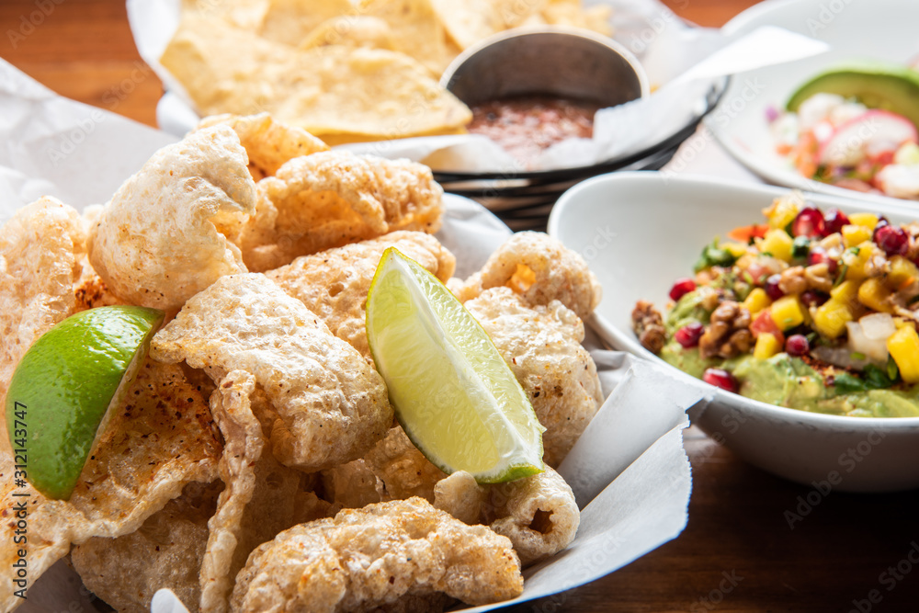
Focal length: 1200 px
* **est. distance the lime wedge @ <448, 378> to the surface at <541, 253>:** 5 centimetres
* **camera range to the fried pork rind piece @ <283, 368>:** 27 centimetres
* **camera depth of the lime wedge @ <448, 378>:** 27 centimetres
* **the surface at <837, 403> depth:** 33 centimetres
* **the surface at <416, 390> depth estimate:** 28 centimetres
